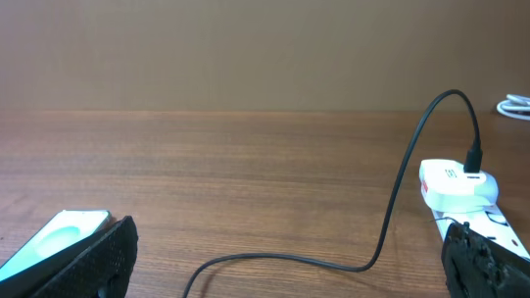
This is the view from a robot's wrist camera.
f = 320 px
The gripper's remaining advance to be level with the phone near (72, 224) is 20.4 centimeters.
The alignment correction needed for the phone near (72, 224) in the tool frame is 25.0 centimeters to the left and 18.6 centimeters down.
